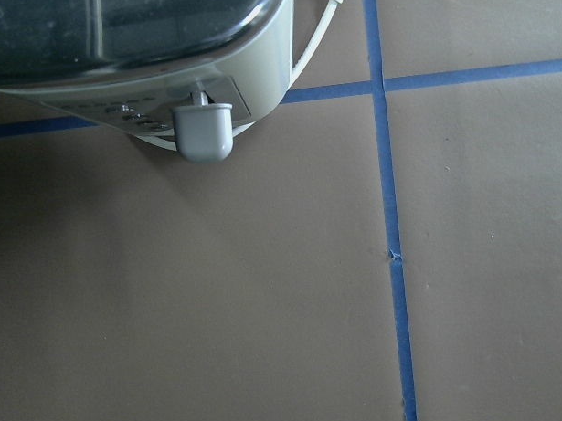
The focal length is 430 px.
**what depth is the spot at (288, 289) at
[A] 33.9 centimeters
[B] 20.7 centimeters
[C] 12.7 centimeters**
A

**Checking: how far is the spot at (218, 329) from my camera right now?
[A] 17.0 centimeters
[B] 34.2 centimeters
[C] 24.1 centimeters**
B

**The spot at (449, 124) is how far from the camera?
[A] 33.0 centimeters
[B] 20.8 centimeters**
A

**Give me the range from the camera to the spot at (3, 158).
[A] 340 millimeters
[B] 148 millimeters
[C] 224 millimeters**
A

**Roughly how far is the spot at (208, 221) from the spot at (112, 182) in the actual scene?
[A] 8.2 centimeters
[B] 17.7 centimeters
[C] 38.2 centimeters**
A

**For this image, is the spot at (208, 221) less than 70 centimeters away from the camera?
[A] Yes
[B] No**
A

